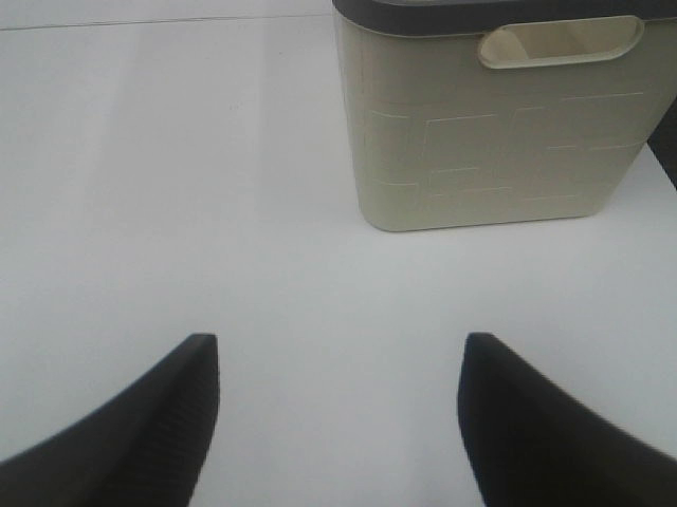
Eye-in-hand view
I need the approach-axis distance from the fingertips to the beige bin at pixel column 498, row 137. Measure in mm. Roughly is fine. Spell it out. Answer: two hundred forty-nine millimetres
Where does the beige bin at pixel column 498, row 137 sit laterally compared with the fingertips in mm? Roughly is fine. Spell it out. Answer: one hundred eleven millimetres right
